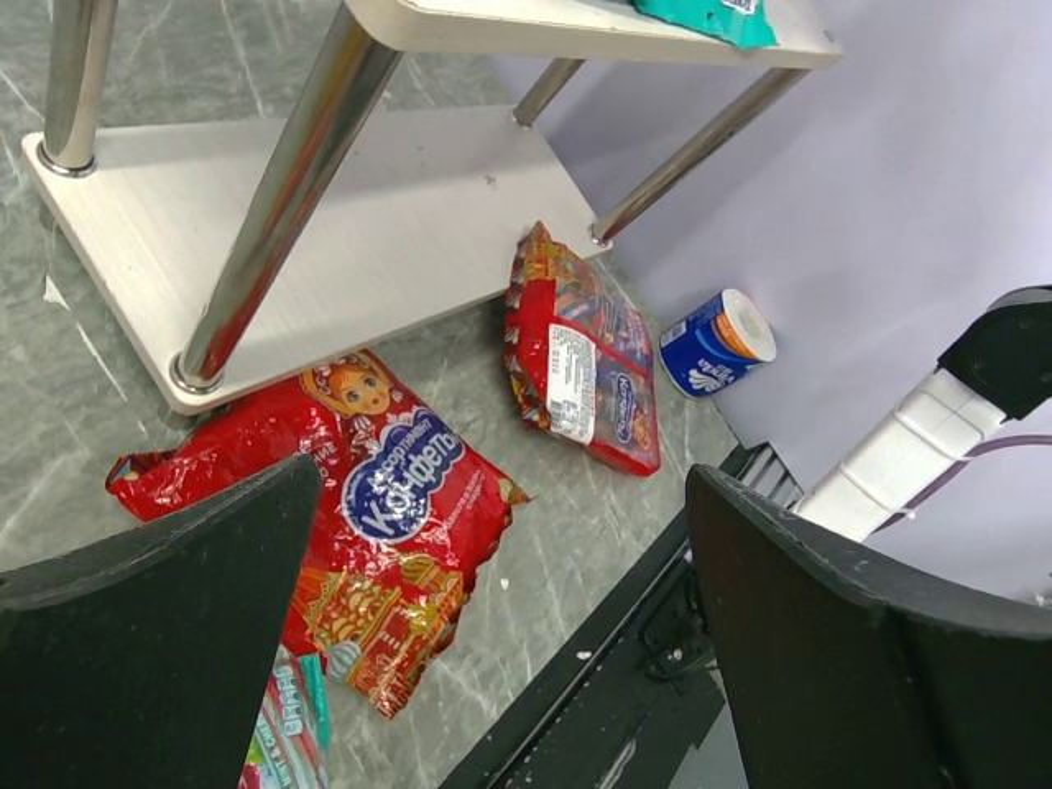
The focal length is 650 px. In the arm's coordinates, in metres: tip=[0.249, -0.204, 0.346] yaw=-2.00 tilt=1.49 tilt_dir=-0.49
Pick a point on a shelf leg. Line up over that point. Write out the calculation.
Shelf leg: at (352, 69)
Where the gripper would land: (193, 679)
Error right in the picture ≈ -0.054 m, after correcting for the viewing angle (in raw pixels, the point is right of the landing spot)
Error up in the picture ≈ 0.138 m
Picture right, in the arm's axes = (cos(yaw), sin(yaw)) = (cos(-2.00), sin(-2.00)) = (-0.416, -0.909)
Picture up, in the arm's axes = (-sin(yaw), cos(yaw)) = (0.909, -0.416)
Move = error right × picture right + error up × picture up = -0.054 × (-0.416, -0.909) + 0.138 × (0.909, -0.416) = (0.148, -0.008) m
New position = tip + move = (0.249, -0.204) + (0.148, -0.008) = (0.397, -0.212) m
Distance to move = √(0.148² + (-0.008)²) = 0.148 m
Lined up before moving (within 0.02 m)? 0.148 ≥ 0.02, so no
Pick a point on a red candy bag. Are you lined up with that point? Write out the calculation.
Red candy bag: at (579, 357)
Where the gripper would land: (193, 679)
Error right in the picture ≈ 0.230 m
Error up in the picture ≈ 0.287 m
Picture right, in the arm's axes = (cos(yaw), sin(yaw)) = (cos(-2.00), sin(-2.00)) = (-0.416, -0.909)
Picture up, in the arm's axes = (-sin(yaw), cos(yaw)) = (0.909, -0.416)
Move = error right × picture right + error up × picture up = 0.230 × (-0.416, -0.909) + 0.287 × (0.909, -0.416) = (0.165, -0.328) m
New position = tip + move = (0.249, -0.204) + (0.165, -0.328) = (0.414, -0.532) m
Distance to move = √(0.165² + (-0.328)²) = 0.367 m
Lined up (within 0.02 m)? 0.367 ≥ 0.02, so no
